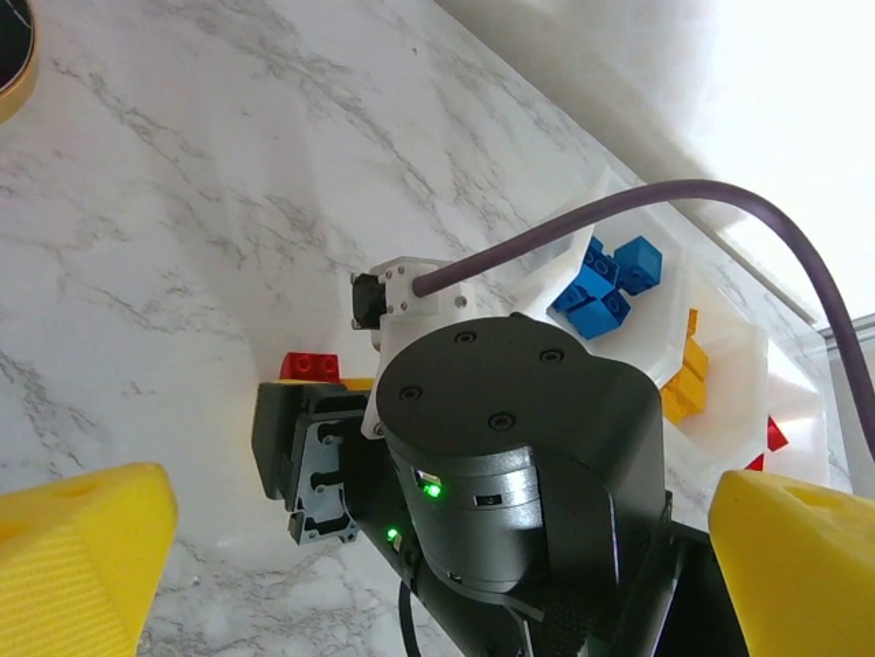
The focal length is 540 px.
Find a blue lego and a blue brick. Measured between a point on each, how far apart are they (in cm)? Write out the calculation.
Blue lego: pixel (639, 259), depth ≈ 47.7 cm
Blue brick: pixel (596, 277), depth ≈ 44.0 cm
Gap across the image ≈ 5.3 cm
Depth gap = 47.7 - 44.0 = 3.7 cm
Total distance = √(gap across the image² + depth gap²) = √(5.3² + 3.7²) = 6.5 cm
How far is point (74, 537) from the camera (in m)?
0.068
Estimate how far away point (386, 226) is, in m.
0.411
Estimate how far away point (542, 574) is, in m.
0.141
